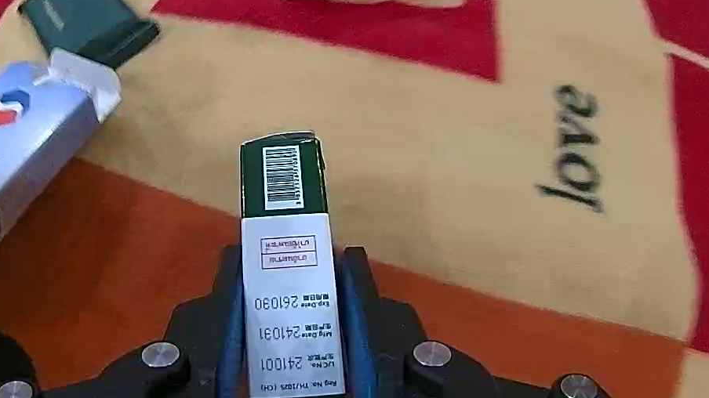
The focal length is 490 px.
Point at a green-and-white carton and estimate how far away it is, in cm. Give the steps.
Location: (290, 289)
Edges: (243, 295), (337, 288)
Size in the image = √((337 − 243)² + (295 − 288)²) = 94 px
Physical size ≈ 1.9 cm
Distance = focal length × physical size ÷ size in the image = 490 × 1.9 ÷ 94 = 9.9 cm
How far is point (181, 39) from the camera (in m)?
0.21
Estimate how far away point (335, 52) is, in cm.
18.9
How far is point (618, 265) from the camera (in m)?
0.13
